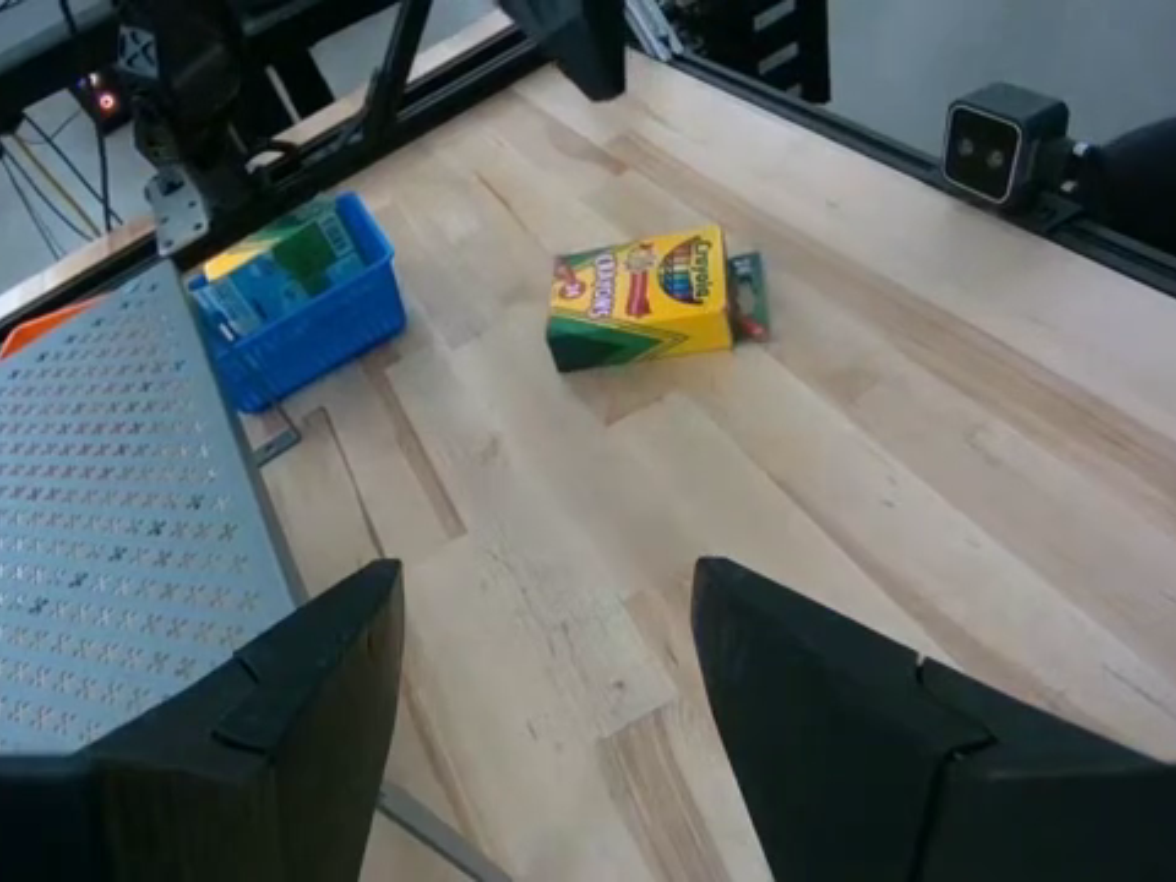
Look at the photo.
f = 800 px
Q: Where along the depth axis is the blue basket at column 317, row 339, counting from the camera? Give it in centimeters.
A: I'd estimate 50.1 centimeters.
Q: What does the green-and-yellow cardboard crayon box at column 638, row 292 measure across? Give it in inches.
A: 3.6 inches, roughly.
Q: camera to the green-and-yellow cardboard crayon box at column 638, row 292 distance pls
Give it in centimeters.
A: It's about 42.4 centimeters away.
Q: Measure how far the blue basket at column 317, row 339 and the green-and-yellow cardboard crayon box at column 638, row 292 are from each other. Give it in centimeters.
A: Roughly 20.3 centimeters in a straight line.
